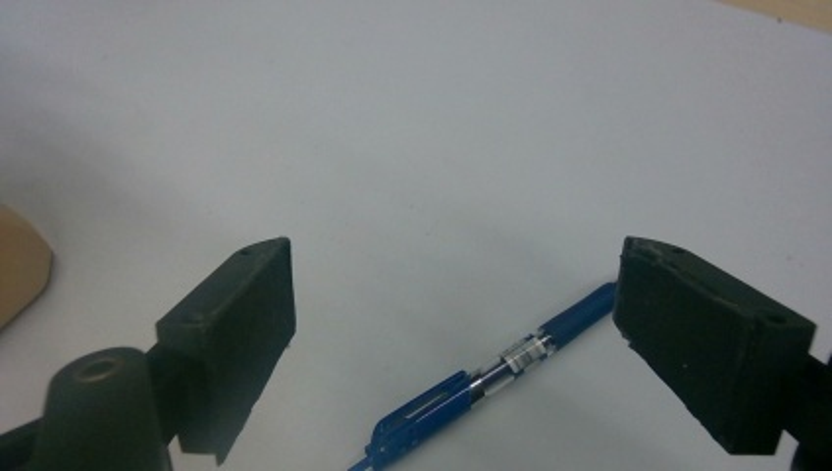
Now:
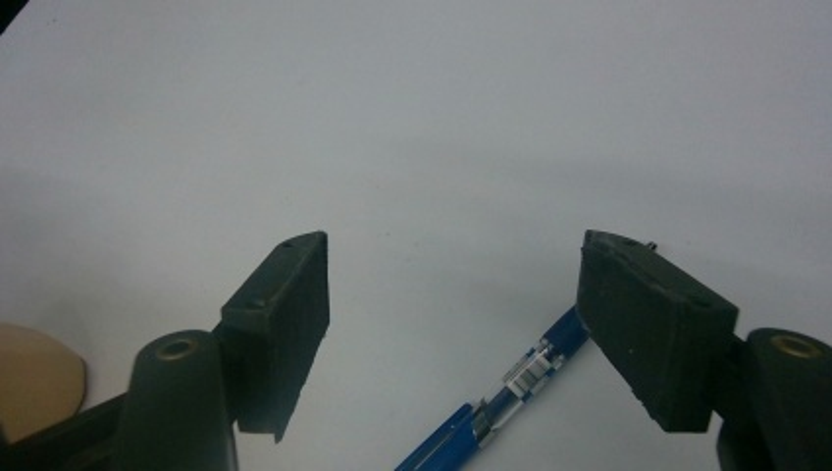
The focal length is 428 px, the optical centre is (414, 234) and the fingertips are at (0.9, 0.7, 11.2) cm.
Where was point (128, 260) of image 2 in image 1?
[124, 160]
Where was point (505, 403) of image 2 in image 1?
[500, 375]
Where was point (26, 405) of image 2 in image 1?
out of view
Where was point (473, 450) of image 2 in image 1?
[465, 410]
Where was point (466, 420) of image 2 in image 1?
[461, 385]
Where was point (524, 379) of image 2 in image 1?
[522, 359]
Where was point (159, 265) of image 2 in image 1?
[161, 175]
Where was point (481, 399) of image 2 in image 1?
[478, 368]
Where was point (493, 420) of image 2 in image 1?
[487, 388]
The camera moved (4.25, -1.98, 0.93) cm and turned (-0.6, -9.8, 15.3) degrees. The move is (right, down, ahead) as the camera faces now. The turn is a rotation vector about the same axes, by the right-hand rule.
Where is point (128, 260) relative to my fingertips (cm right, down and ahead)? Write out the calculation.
Match in image 1: (124, 160)
Lens distortion: small
Corrected for the turn = (124, 160) rotated by (0.6, 9.8, -15.3) degrees = (211, 225)
Disparity in x = 211 - 128 = 83 px
Pixels from centre = 211 - 414 = -203 px
Depth = (focal length × move right - pixels from centre × move ahead) / disparity = (428 × 4.25 - (-203) × 0.93) / 83 = (1819 - (-188.79)) / 83 = 2007.79 / 83 = 24.2 cm
Right of the camera ≈ -16.4 cm
Down from the camera ≈ 1.5 cm
From the fingertips = (right, down, depth) - fingertips = (-16.4, 1.5, 24.2) - (0.9, 0.7, 11.2) = (-17.3, 0.8, 13.0) cm
Would closing now pinch that exact spot? no
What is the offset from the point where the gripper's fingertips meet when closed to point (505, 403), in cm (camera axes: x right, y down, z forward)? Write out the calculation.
Match in image 1: (500, 375)
Lens distortion: small
Corrected for the turn = (500, 375) rotated by (0.6, 9.8, -15.3) degrees = (615, 339)
Disparity in x = 615 - 505 = 110 px
Pixels from centre = 615 - 414 = 201 px
Depth = (focal length × move right - pixels from centre × move ahead) / disparity = (428 × 4.25 - 201 × 0.93) / 110 = (1819 - 186.93) / 110 = 1632.07 / 110 = 14.8 cm
Right of the camera = (x - centre x) × depth / focal length = (505 - 414) × 14.8 / 428 = 3.1 cm
Down from the camera = (y - centre y) × depth / focal length = (403 - 234) × 14.8 / 428 = 5.8 cm
From the fingertips = (right, down, depth) - fingertips = (3.1, 5.8, 14.8) - (0.9, 0.7, 11.2) = (2.2, 5.1, 3.6) cm
Would closing now pinch that exact spot? no
